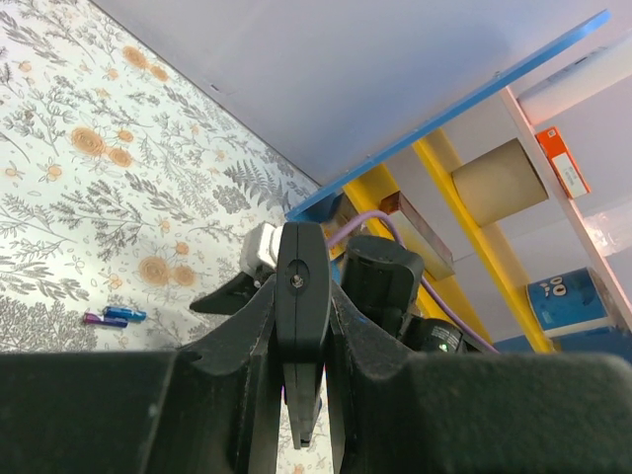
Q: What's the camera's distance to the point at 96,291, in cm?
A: 41.2
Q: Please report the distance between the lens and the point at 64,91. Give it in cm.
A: 48.4
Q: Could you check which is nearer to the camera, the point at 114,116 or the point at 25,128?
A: point at 25,128
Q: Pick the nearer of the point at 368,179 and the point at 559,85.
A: point at 559,85
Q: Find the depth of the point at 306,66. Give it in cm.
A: 68.1
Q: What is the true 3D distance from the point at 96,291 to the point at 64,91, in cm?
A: 26.6
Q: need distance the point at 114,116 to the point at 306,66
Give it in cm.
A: 33.5
